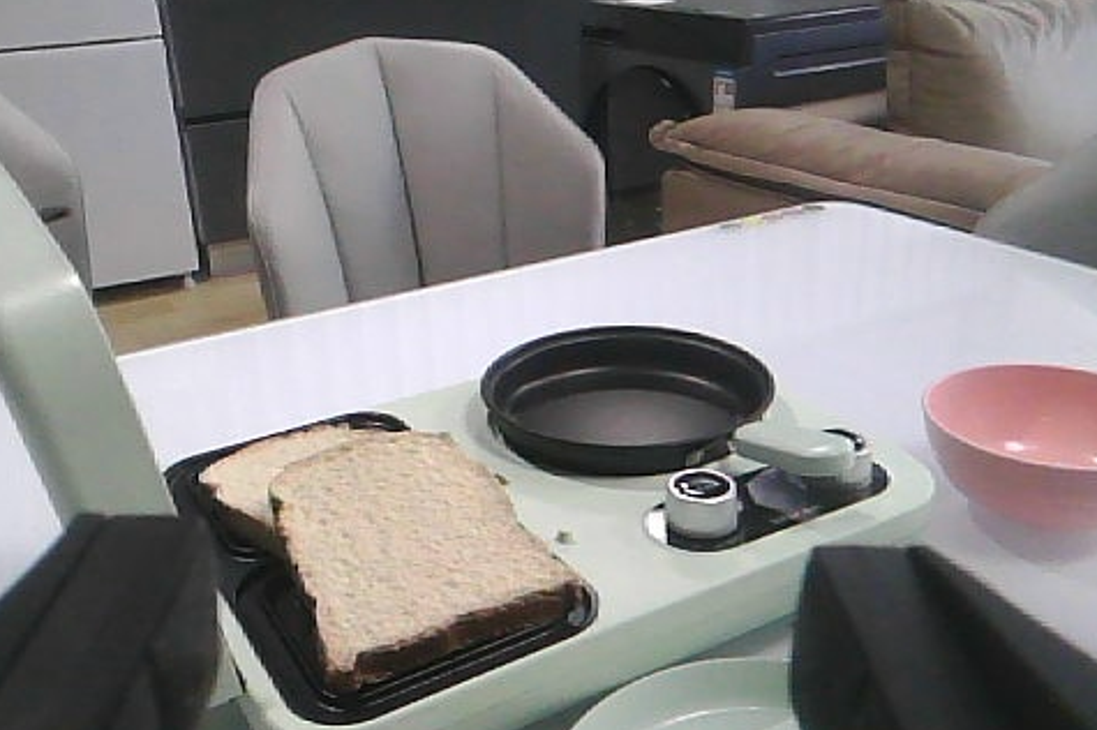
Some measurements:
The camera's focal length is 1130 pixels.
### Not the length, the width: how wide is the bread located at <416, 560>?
roughly 100 mm

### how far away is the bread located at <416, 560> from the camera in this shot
roughly 477 mm

